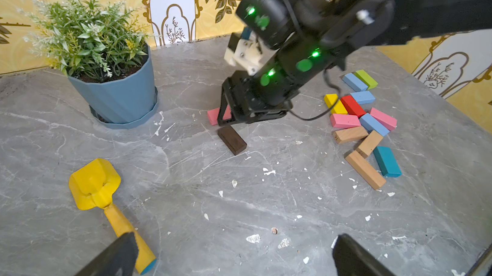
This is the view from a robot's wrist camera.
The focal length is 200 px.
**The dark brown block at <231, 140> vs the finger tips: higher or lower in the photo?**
Higher

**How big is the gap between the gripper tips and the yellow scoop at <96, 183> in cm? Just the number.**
30.5

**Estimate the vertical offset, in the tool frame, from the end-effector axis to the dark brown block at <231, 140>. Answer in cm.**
11.0 down

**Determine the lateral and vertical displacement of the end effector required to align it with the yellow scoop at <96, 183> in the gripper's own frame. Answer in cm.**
21.0 left / 12.5 down

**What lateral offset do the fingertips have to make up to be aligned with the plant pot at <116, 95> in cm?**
18.3 left

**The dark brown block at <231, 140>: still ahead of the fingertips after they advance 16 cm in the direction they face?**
Yes

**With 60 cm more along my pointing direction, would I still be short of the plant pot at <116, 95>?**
No

